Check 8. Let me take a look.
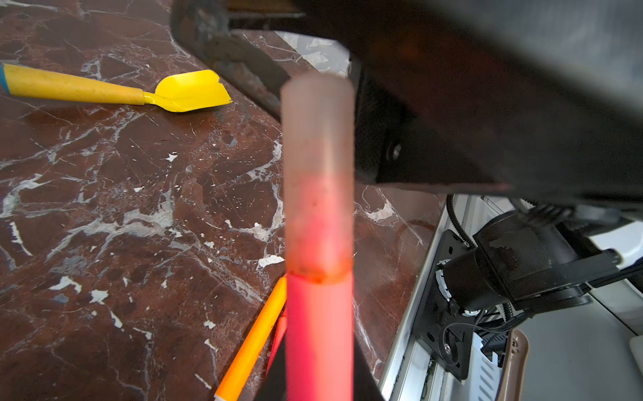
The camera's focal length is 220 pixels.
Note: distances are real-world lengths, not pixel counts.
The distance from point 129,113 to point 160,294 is 8.2 inches.
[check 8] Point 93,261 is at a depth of 7.1 inches.
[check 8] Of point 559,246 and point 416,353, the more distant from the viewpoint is point 416,353.
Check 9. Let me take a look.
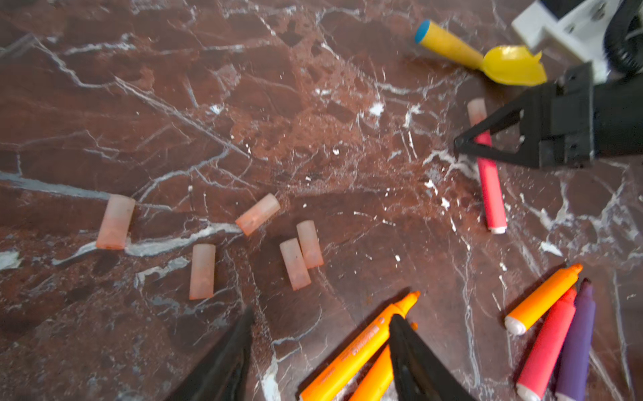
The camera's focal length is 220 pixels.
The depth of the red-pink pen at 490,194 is 9.4 inches.
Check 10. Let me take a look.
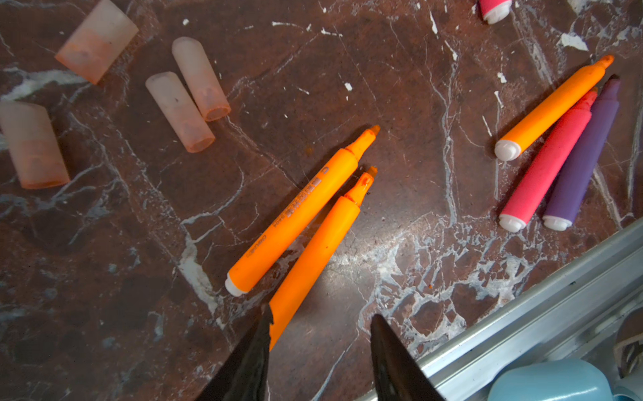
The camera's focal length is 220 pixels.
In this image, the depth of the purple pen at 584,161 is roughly 6.5 inches.
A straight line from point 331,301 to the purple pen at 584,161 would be 8.1 inches long.
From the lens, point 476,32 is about 6.3 inches away.
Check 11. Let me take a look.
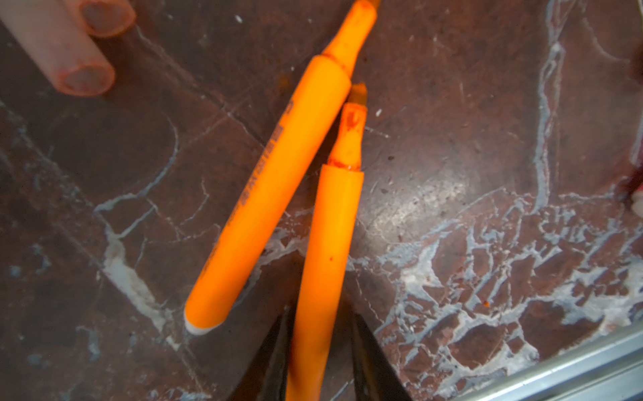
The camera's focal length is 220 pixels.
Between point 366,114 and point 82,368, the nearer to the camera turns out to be point 366,114.
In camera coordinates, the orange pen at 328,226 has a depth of 2.9 inches.
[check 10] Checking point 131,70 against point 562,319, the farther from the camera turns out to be point 562,319.
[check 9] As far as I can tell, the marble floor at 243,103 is 9.0 inches from the camera.
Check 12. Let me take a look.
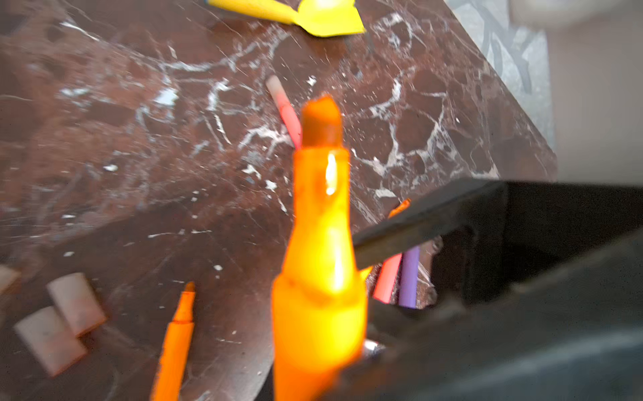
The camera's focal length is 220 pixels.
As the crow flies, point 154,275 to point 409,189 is 10.7 inches.
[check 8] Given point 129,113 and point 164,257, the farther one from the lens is point 129,113.
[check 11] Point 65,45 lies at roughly 2.5 inches from the camera.
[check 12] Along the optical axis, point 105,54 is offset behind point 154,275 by 1.5 inches.
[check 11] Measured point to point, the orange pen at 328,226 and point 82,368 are 4.8 inches apart.
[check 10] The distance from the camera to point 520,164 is 6.7 inches.
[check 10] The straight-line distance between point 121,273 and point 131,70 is 4.1 inches.
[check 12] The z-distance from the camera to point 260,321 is 7.3 inches.
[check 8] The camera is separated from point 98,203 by 8.0 inches.
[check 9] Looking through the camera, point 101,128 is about 7.6 inches away.
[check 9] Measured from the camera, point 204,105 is 8.7 inches away.
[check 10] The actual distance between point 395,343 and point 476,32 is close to 7.8 inches.
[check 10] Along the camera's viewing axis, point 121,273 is 4.8 inches out.
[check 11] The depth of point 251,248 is 3.1 inches.
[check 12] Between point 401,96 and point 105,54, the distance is 13.5 inches.
